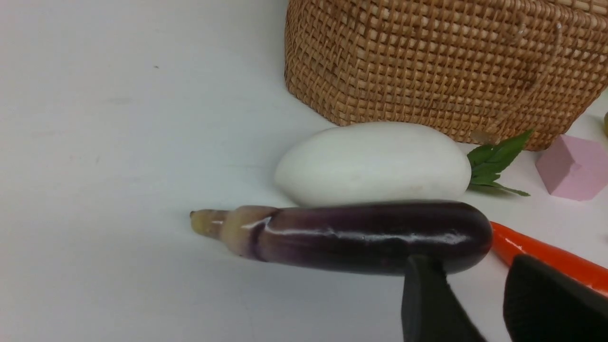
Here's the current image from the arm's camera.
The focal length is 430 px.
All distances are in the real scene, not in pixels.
- the spot at (217, 155) / the spot at (250, 88) distance: 3.2 inches
- distance from camera to the spot at (238, 239): 8.2 inches
- sensor-to-spot at (10, 177) distance: 8.9 inches
- the spot at (93, 215) observed depth: 8.8 inches
- depth of the spot at (217, 155): 10.8 inches
- distance between the spot at (554, 99) and the spot at (342, 61): 6.6 inches
- distance from camera to the spot at (250, 88): 13.0 inches
